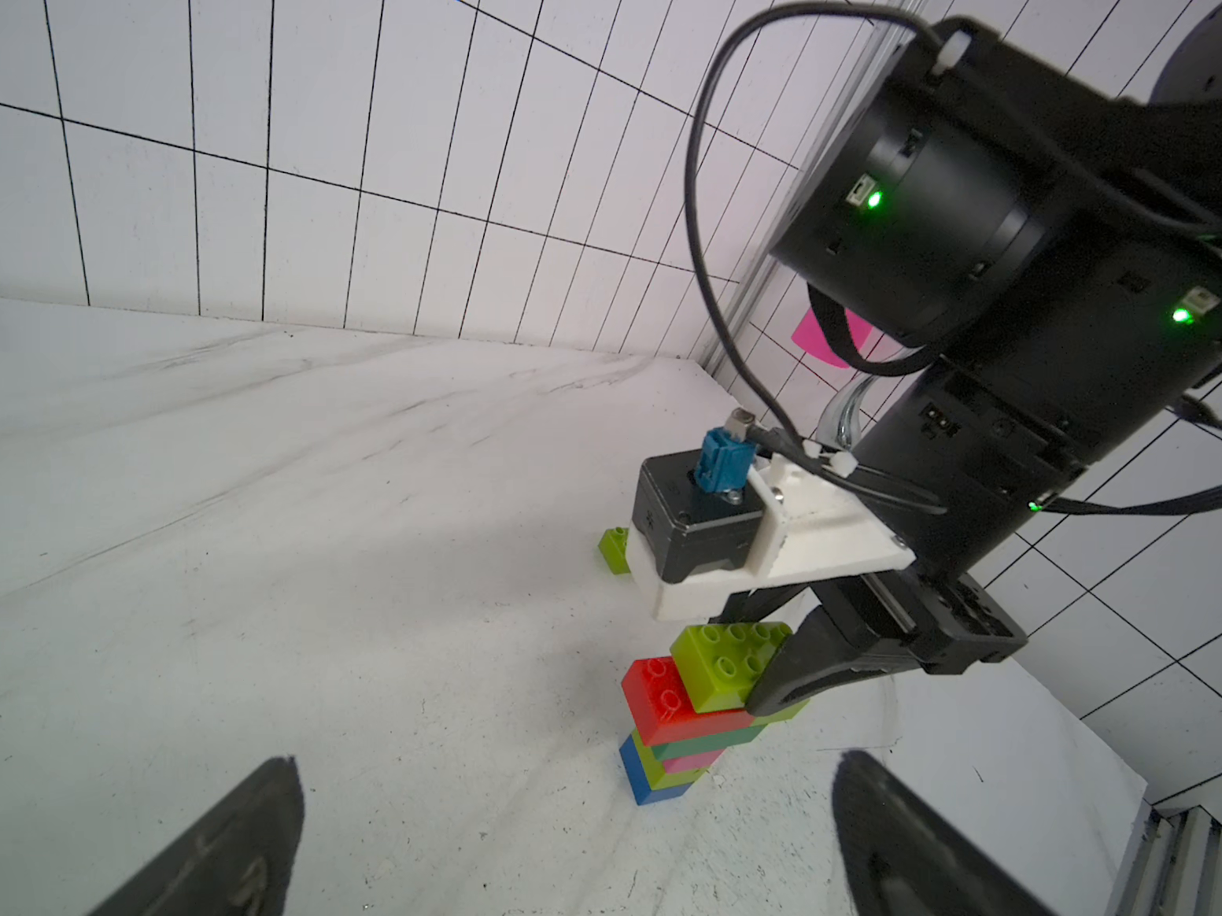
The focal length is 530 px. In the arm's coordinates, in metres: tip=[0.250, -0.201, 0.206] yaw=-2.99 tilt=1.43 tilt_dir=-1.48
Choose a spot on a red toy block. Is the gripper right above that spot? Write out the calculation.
Red toy block: at (681, 735)
Going straight down, the gripper lands: below the image
Gap right in the image: about 0.111 m
Gap up in the image: about 0.091 m
Image right, in the arm's axes = (cos(yaw), sin(yaw)) = (cos(-2.99), sin(-2.99)) = (-0.989, -0.151)
Image up, in the arm's axes = (-sin(yaw), cos(yaw)) = (0.151, -0.989)
Move = gap right * image right + gap up * image up = 0.111 * (-0.989, -0.151) + 0.091 * (0.151, -0.989) = (-0.096, -0.107) m
New position = tip + move = (0.250, -0.201) + (-0.096, -0.107) = (0.154, -0.308) m
Length of the move = sqrt((-0.096)^2 + (-0.107)^2) = 0.144 m
Lined up (within 0.02 m)? 0.144 >= 0.02, so no
